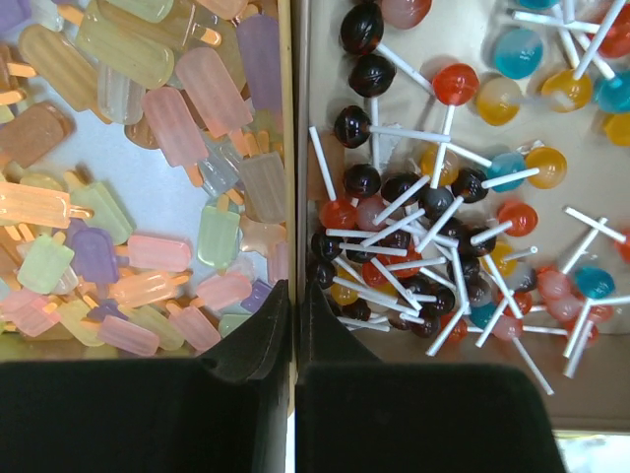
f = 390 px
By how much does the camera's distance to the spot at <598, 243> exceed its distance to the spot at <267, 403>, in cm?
11 cm.
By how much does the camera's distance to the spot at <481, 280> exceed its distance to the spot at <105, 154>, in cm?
3 cm.
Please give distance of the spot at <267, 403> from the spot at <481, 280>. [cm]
14 cm.
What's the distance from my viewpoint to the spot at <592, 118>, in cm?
14 cm.
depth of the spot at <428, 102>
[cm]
14 cm.
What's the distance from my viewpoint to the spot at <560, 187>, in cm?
16 cm.
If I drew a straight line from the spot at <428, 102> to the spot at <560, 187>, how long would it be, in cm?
7 cm.
